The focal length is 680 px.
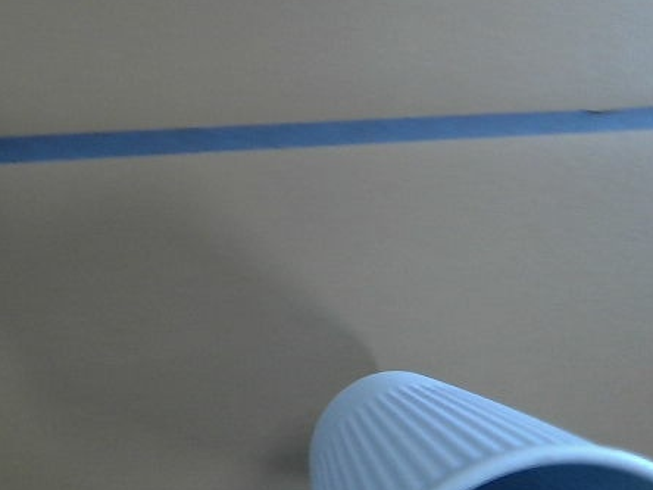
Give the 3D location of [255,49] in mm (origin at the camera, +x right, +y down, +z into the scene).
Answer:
(-28, -76, 263)

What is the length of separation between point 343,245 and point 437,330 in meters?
0.051

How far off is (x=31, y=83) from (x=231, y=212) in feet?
0.285

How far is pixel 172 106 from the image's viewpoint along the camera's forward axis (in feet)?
0.833

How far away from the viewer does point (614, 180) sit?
0.301m

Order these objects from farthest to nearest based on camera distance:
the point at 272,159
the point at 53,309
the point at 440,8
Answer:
the point at 440,8 > the point at 272,159 > the point at 53,309

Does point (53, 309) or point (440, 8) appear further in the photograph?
point (440, 8)

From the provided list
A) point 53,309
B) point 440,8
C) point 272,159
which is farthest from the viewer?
point 440,8

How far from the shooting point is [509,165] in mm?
289

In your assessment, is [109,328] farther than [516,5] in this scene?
No

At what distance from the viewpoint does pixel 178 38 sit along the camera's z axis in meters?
0.255

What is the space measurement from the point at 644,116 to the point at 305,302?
17.2 centimetres

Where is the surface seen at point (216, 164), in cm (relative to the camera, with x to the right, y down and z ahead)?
(-4.2, -3.1, 25.7)

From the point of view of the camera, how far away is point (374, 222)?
0.272 m

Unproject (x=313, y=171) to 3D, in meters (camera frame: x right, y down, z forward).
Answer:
(-0.005, -0.029, 0.267)

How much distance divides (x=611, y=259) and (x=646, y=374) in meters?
0.051

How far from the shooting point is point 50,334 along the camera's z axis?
240 mm

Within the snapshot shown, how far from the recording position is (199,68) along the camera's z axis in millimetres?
257

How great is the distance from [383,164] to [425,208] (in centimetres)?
2.5

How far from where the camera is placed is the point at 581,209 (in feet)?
0.972

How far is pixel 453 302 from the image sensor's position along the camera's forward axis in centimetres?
28.0

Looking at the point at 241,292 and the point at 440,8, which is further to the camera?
the point at 440,8

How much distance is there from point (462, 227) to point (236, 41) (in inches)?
4.60
